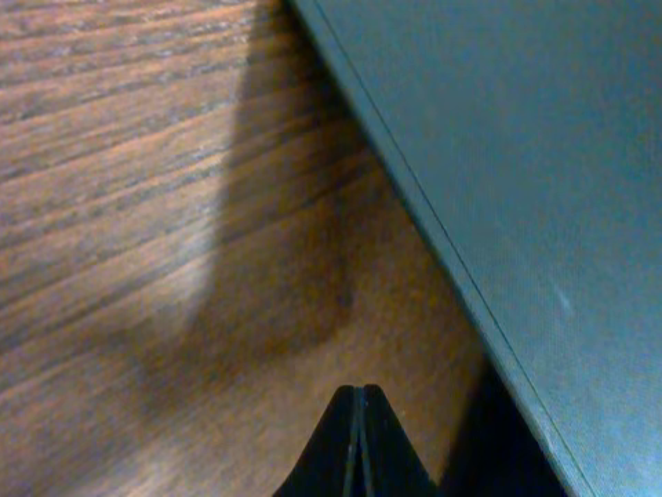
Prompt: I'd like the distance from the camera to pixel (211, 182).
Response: 94 millimeters

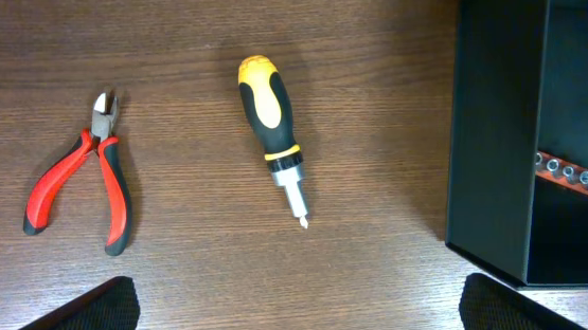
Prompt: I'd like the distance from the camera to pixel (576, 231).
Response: 252 millimeters

